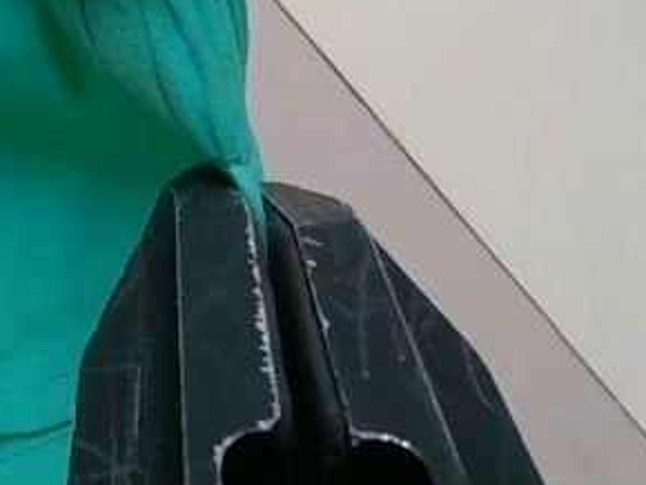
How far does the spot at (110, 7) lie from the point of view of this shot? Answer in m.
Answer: The spot at (110, 7) sits about 0.086 meters away.
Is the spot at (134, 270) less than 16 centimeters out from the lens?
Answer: Yes.
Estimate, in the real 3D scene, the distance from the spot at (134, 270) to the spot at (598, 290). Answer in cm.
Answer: They're about 26.9 centimeters apart.
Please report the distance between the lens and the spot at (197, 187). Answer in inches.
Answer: 3.1 inches.
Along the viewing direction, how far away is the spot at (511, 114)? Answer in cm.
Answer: The spot at (511, 114) sits about 34.5 centimeters away.
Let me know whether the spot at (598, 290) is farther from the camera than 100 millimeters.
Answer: Yes.
